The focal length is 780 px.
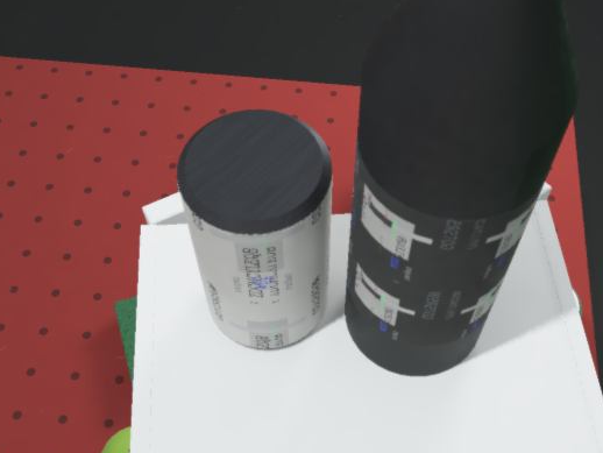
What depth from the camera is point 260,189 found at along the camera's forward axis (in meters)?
0.32

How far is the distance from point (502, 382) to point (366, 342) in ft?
0.25

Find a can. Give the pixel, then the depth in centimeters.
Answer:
[260, 224], 31.7 centimeters

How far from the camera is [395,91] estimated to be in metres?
0.25

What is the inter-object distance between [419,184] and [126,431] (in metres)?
0.56

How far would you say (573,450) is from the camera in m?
0.39

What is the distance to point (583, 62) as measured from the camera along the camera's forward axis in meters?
2.02

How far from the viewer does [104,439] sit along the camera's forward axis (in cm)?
80.7

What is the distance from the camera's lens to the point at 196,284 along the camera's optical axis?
0.44m

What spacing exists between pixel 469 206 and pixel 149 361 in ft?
0.70

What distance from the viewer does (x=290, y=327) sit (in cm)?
39.8

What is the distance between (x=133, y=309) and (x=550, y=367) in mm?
538

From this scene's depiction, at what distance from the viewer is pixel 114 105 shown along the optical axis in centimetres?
104.9

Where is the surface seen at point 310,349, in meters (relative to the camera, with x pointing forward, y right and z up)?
(0.417, 0.005, -0.066)

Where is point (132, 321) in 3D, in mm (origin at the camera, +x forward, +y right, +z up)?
(840, -179, -101)
